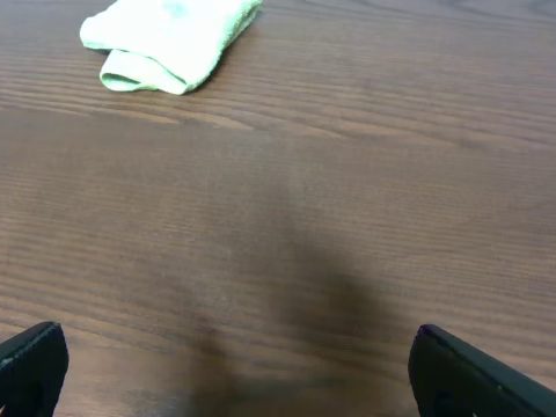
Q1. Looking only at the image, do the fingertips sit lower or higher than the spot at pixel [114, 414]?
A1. Higher

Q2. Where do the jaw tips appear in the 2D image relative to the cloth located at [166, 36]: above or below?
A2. Below

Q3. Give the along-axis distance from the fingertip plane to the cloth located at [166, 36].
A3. Around 293 mm

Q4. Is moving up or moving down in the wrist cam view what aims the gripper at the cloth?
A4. Up

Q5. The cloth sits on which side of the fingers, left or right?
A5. Left

